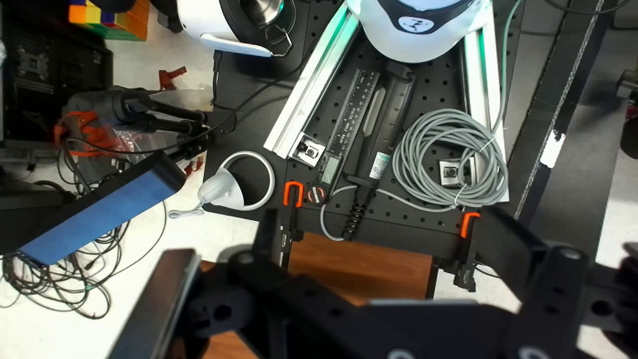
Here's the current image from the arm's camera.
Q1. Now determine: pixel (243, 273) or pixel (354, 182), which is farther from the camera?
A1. pixel (354, 182)

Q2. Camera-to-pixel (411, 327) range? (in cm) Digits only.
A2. 8.7

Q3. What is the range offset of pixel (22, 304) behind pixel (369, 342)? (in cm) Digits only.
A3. 154.8

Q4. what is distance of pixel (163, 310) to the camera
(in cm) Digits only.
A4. 8.9

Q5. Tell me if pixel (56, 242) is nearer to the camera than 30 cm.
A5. Nope

